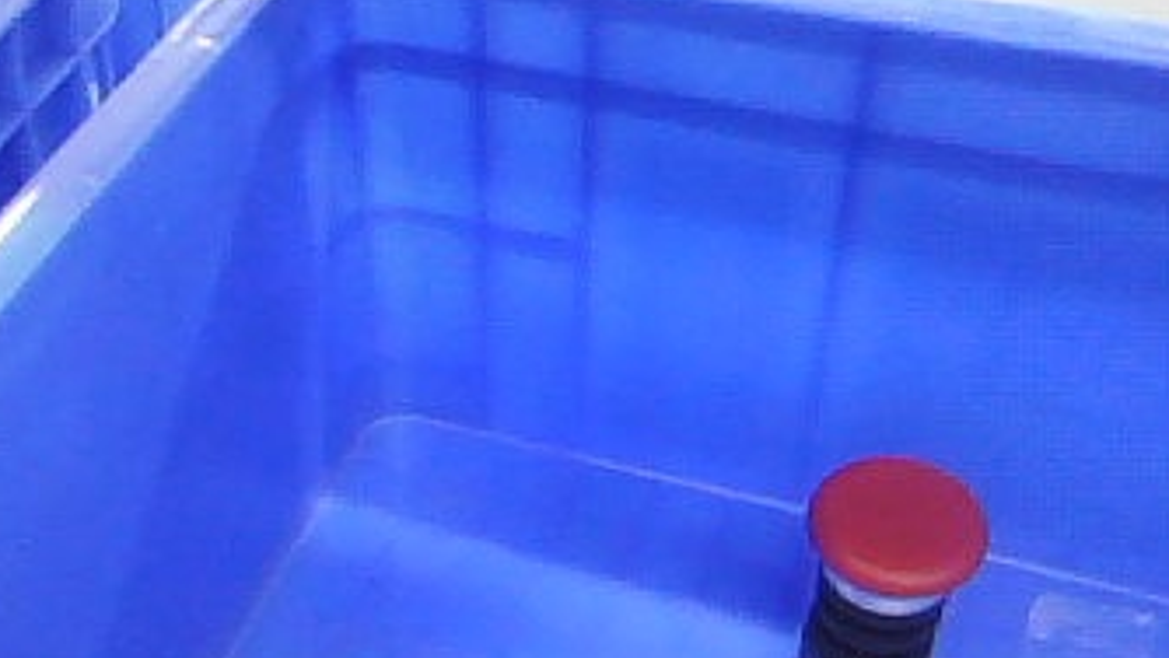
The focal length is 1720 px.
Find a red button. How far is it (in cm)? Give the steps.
Pixel: (901, 526)
Opposite edges: (813, 498), (986, 555)
Size in pixels = √((986 - 813)² + (555 - 498)²) = 182 px
Real size ≈ 3.8 cm
Depth = focal length × real size / size in pixels = 1720 × 3.8 / 182 = 35.9 cm
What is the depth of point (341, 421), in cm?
50.4
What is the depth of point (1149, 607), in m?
0.453
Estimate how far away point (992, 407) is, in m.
0.434
